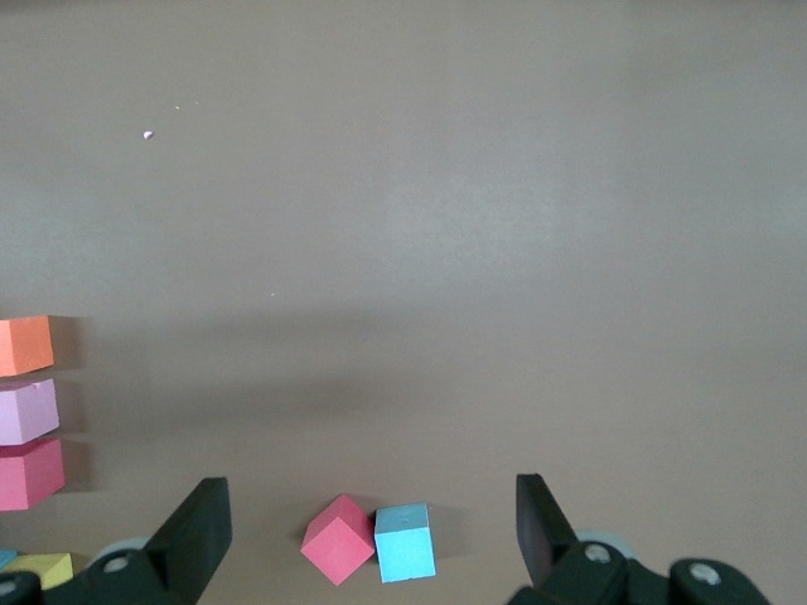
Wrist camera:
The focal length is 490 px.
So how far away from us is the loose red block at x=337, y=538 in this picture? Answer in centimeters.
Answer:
54.1 centimeters.
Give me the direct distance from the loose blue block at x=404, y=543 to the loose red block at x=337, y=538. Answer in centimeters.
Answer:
Close to 7.5 centimeters.
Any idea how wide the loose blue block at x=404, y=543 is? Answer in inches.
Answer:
It's about 2.5 inches across.
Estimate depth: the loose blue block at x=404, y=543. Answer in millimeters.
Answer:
546 millimeters or so.
